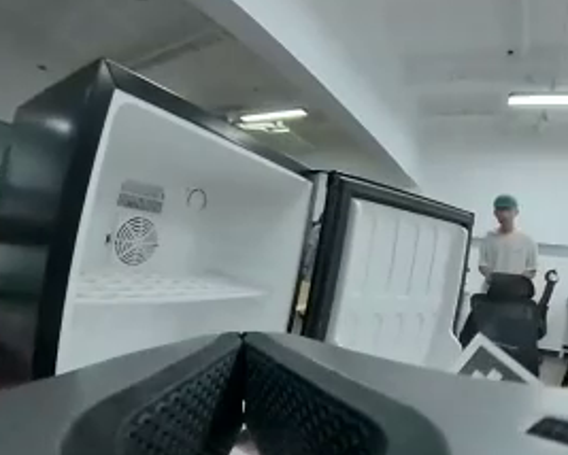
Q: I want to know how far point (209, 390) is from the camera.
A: It's roughly 91 mm from the lens.
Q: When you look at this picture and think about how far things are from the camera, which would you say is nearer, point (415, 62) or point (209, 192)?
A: Point (209, 192) is the nearer one.
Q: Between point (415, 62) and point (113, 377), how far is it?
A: Estimated: 4240 mm.
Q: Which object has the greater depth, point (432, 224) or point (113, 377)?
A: My answer is point (432, 224).
